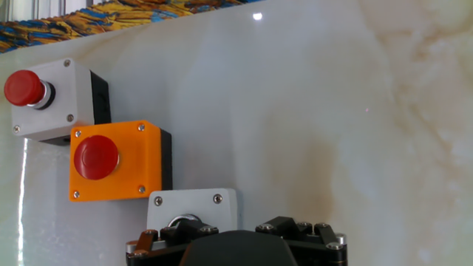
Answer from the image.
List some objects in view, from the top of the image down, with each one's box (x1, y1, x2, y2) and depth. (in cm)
- colorful patterned fabric: [0, 0, 262, 54], 42.2 cm
- orange emergency stop box: [69, 120, 172, 202], 31.1 cm

